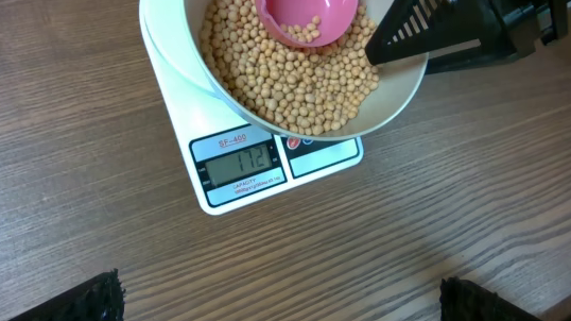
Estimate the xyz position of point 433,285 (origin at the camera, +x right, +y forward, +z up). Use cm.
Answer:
(14.7, 33.4, -12.4)

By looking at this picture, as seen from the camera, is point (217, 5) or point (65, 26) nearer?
point (217, 5)

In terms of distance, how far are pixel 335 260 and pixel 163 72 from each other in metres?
0.216

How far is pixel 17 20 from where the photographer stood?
267 millimetres

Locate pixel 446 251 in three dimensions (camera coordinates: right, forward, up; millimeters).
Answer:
(163, 342, -92)

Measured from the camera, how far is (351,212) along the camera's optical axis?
320 millimetres

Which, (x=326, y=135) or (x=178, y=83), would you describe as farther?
(x=178, y=83)

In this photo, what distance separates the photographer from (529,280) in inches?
14.42

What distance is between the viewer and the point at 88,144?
269mm

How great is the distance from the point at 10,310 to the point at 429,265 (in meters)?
0.351

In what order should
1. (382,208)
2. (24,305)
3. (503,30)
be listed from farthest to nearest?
(382,208), (24,305), (503,30)

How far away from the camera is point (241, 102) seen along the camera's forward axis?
242 mm

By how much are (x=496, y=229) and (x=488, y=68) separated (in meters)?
0.179

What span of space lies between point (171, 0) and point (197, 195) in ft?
0.483

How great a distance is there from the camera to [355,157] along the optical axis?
31.2cm

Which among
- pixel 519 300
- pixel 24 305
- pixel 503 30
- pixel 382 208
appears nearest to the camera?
pixel 503 30

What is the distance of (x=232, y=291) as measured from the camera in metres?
0.283

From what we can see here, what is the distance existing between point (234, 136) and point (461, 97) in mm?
254

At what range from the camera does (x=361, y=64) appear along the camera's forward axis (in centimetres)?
26.6

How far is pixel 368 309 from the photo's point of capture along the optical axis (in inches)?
12.32

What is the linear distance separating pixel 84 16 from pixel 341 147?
23.6cm

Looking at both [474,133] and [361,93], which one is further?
[474,133]

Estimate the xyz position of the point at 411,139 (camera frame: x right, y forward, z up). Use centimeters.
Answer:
(12.7, 34.7, 2.1)
